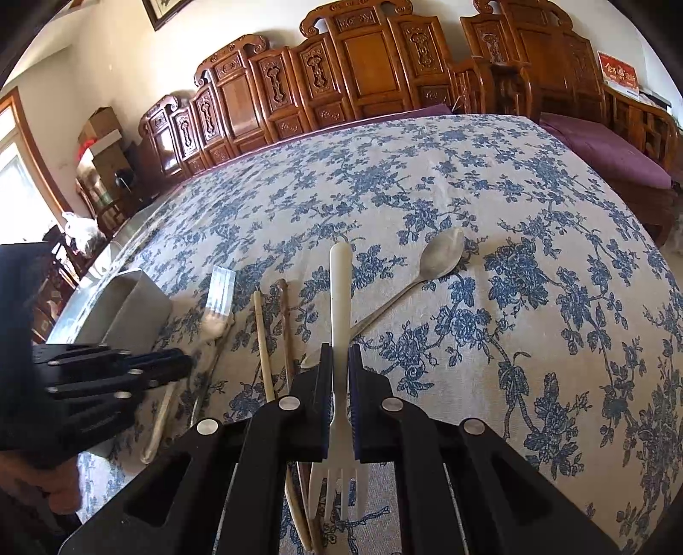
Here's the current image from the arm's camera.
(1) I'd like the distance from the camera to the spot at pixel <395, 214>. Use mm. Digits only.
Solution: 238
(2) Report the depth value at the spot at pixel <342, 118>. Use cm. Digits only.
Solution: 102.3
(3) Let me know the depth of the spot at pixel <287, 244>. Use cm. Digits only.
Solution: 25.6
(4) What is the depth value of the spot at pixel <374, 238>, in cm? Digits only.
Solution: 22.2
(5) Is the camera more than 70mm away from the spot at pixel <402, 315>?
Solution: Yep.
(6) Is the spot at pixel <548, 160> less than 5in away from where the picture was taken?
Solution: Nope.
